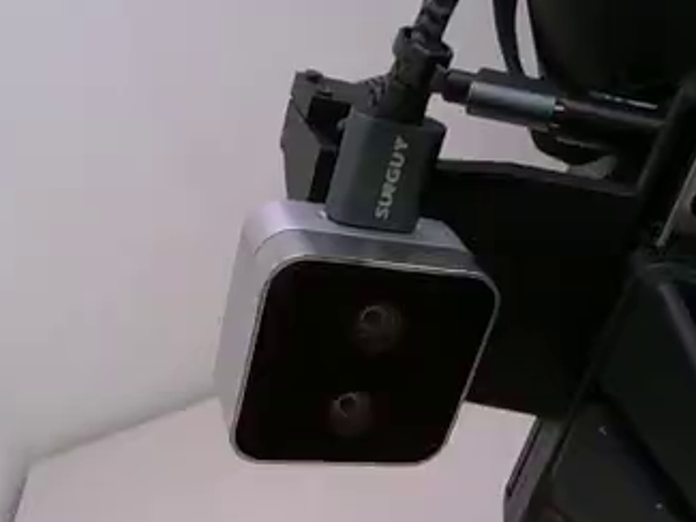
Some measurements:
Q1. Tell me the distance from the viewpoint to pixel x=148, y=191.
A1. Looks like 88.2 cm.

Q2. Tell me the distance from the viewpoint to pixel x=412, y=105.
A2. Looks like 13.7 cm.

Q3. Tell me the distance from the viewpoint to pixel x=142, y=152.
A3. Looks like 86.9 cm.

